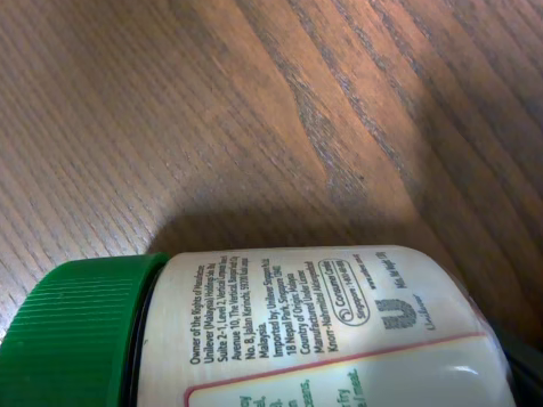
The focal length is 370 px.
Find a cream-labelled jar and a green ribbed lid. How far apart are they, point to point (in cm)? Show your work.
Cream-labelled jar: pixel (340, 328), depth ≈ 6.0 cm
Green ribbed lid: pixel (72, 332), depth ≈ 6.5 cm
Offset in the image plane ≈ 4.6 cm
Depth offset = 6.5 - 6.0 = 0.5 cm
Total distance = √(offset in the image plane² + depth offset²) = √(4.6² + 0.5²) = 4.6 cm
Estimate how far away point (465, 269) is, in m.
0.118
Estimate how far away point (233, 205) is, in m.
0.122
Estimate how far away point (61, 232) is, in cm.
12.3
